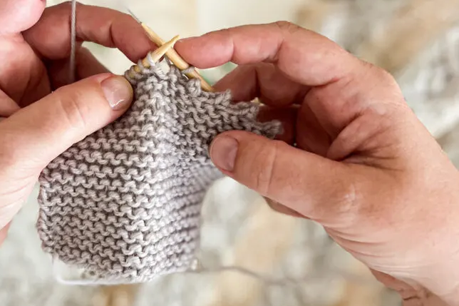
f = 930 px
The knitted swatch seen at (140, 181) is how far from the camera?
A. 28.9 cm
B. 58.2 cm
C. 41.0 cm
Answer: C.
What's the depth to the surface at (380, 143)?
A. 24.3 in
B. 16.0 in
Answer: B.
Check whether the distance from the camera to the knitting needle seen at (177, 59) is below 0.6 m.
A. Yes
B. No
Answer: A.
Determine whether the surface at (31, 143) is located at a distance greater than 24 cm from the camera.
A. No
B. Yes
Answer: B.
